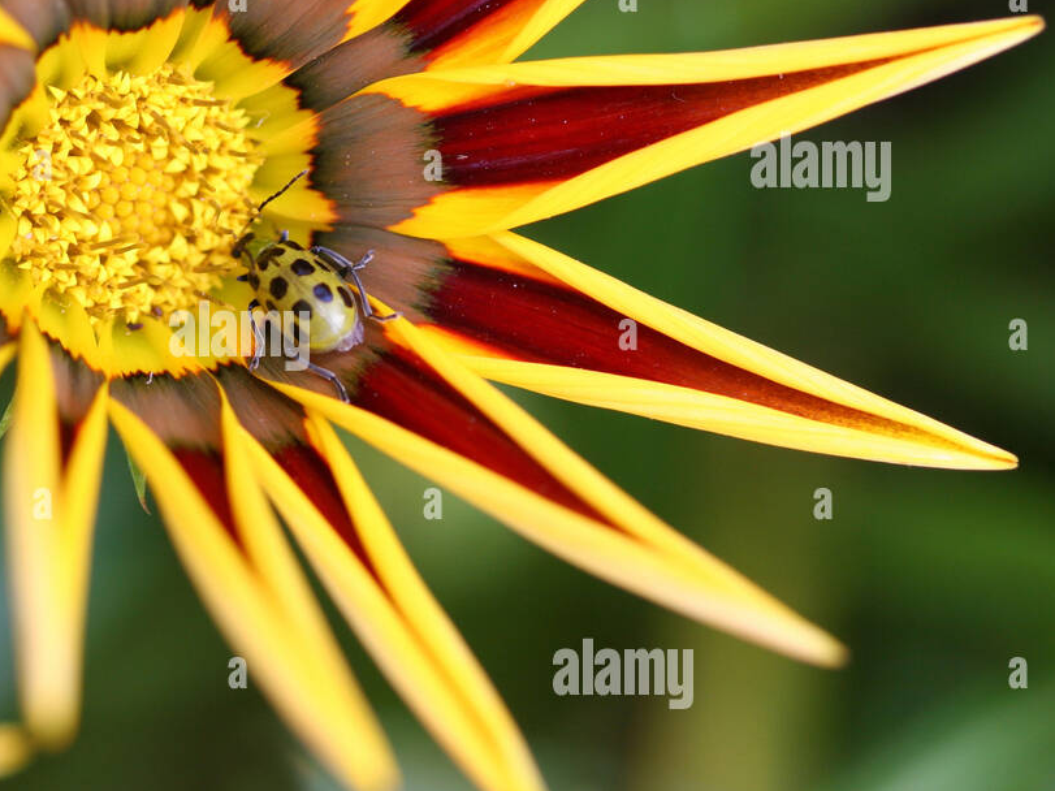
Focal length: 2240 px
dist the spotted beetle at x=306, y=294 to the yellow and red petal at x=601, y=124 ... 0.6 inches
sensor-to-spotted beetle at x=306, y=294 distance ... 4.0 inches
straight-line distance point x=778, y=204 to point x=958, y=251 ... 0.4 inches
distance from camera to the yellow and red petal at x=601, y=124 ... 4.0 inches
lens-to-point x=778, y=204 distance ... 5.2 inches
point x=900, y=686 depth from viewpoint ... 5.0 inches
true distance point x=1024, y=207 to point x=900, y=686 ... 1.1 inches
